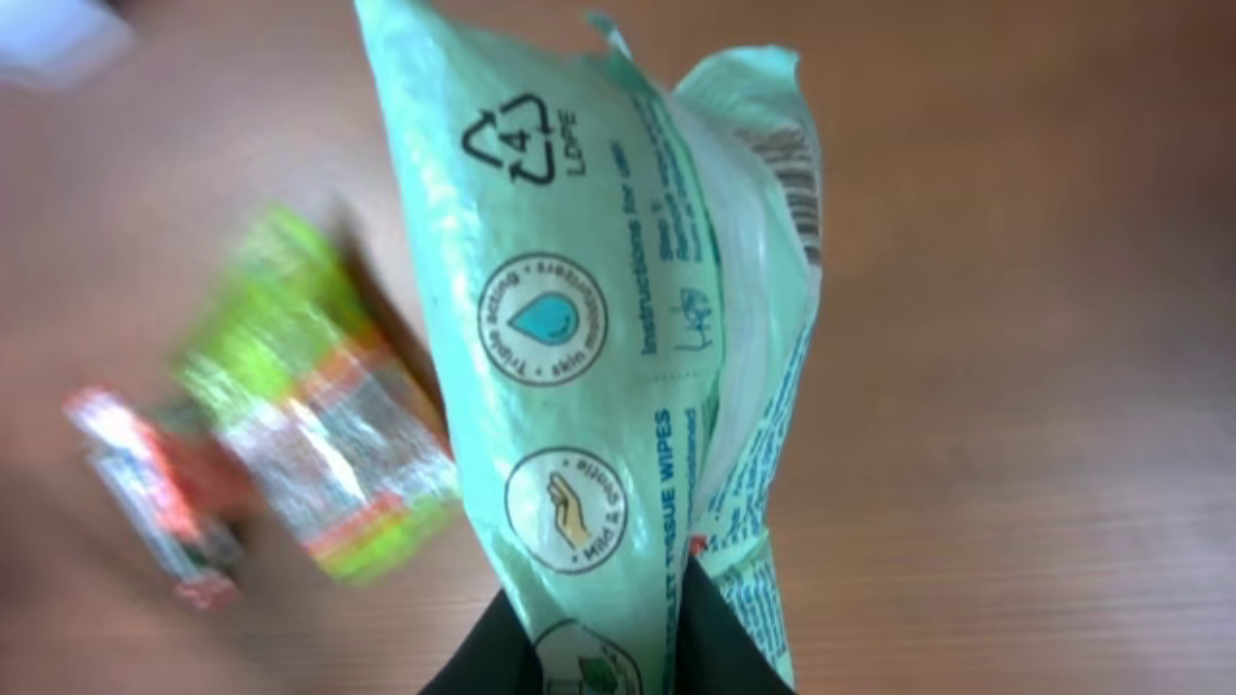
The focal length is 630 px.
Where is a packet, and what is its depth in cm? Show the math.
Location: (323, 416)
Endpoints: (230, 273), (418, 544)
Size in pixels = sqrt((418 - 230)**2 + (544 - 273)**2) = 330 px
Real size ~ 19.2 cm
Distance = focal length * real size / size in pixels = 630 * 19.2 / 330 = 36.7 cm
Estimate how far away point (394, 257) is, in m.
0.326
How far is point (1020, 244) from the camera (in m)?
0.242
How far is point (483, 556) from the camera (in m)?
0.355
